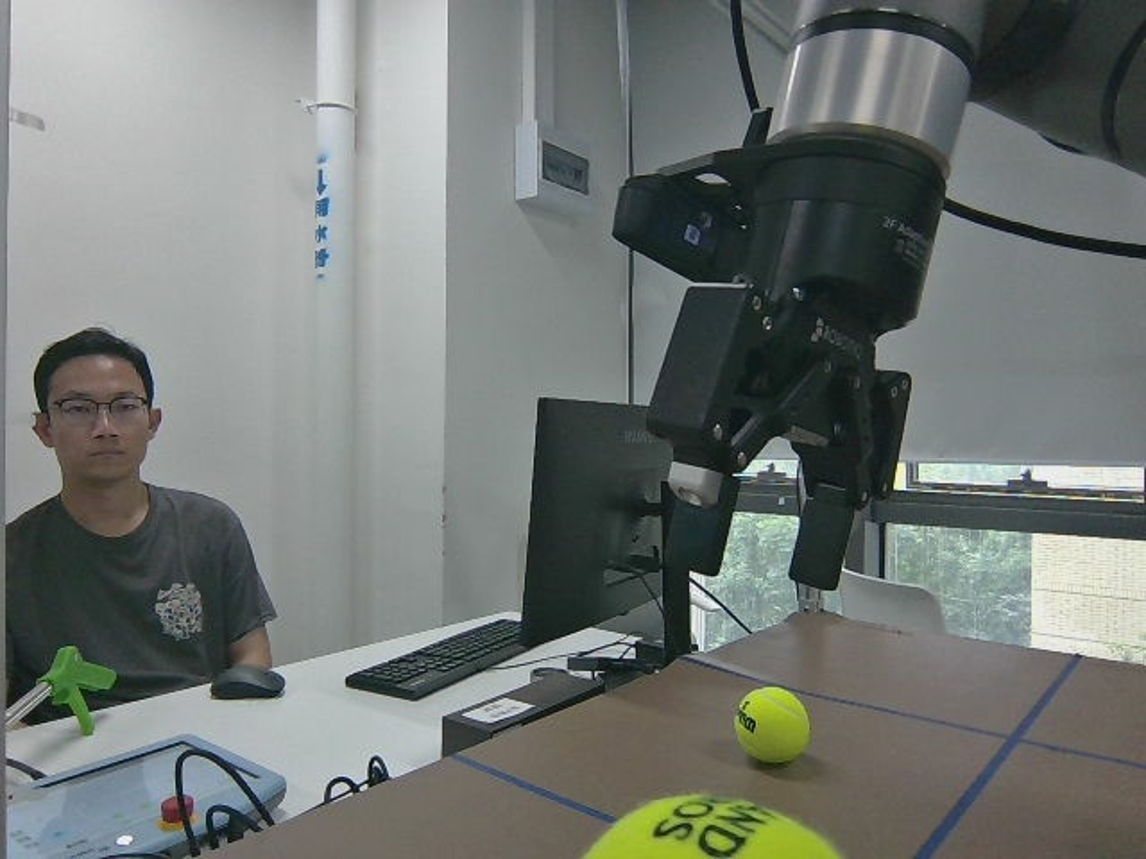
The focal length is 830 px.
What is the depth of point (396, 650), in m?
1.508
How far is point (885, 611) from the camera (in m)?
2.039
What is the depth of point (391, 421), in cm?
256.8
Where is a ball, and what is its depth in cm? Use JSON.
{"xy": [774, 732], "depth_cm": 75.7}
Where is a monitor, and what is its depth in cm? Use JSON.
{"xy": [595, 553], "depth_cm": 117.1}
